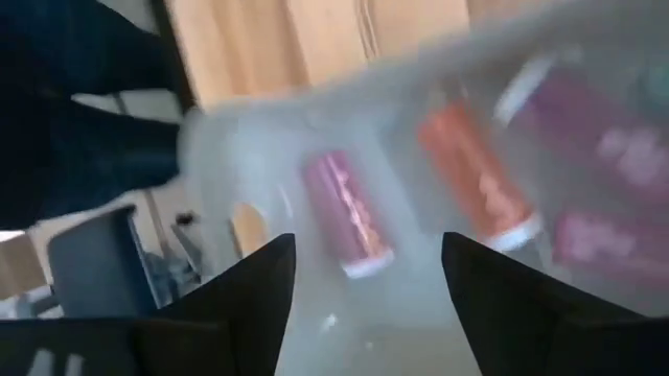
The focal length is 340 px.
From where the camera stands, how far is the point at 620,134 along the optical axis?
0.127 metres

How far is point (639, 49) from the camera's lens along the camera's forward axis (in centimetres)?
12.0

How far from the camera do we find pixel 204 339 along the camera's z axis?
0.162ft

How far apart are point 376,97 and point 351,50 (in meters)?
0.028

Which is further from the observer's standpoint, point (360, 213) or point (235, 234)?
point (235, 234)

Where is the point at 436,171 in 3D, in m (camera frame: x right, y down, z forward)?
(0.046, -0.008, 0.165)

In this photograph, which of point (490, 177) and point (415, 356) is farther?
point (415, 356)

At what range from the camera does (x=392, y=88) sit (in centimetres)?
16.7

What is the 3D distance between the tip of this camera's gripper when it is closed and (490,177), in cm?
7.5

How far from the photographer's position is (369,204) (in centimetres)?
18.7

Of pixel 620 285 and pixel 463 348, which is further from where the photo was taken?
pixel 463 348

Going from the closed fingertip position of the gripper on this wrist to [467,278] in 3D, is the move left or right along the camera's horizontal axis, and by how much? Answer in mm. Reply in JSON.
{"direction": "right", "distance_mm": 22}

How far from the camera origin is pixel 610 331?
1.86 inches

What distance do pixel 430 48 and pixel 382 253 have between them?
108 millimetres

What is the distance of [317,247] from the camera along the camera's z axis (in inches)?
8.29

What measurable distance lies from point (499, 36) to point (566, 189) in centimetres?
7.0

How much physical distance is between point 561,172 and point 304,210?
135 millimetres

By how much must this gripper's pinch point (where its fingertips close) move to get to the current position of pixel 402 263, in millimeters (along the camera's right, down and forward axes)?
(23, 23, 74)

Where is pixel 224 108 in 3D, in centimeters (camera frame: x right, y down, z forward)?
(-7.8, -5.3, 22.5)

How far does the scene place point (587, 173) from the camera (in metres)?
0.133

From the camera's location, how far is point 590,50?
4.99 inches

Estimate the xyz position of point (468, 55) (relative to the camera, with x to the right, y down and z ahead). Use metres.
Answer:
(0.056, -0.058, 0.148)

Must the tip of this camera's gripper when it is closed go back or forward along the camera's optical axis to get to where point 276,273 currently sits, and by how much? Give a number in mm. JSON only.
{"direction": "back", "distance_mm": 26}

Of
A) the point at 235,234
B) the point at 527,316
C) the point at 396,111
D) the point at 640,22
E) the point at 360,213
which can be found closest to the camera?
the point at 527,316

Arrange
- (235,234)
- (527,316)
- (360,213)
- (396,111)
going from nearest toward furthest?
(527,316) < (396,111) < (360,213) < (235,234)

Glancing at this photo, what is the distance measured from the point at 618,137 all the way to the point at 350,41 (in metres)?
0.123

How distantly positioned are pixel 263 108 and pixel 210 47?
0.057 meters
